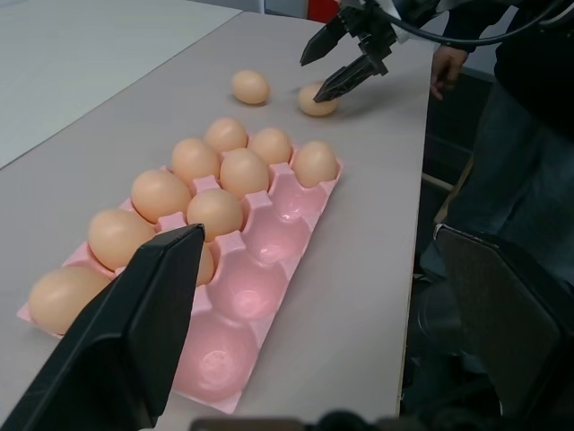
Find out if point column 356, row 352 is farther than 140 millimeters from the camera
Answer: Yes
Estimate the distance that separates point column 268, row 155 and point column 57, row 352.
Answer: 260 millimeters
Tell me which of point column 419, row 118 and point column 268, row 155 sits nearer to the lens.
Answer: Point column 268, row 155
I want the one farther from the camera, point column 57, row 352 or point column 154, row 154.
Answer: Point column 154, row 154
